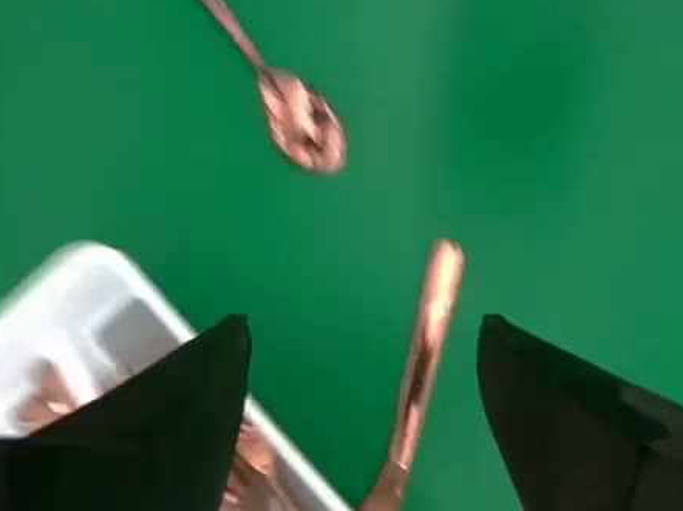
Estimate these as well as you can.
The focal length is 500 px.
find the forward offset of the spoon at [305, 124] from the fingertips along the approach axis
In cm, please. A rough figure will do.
about 18 centimeters
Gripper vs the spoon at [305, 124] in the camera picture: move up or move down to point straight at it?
up
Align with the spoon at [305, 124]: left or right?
left
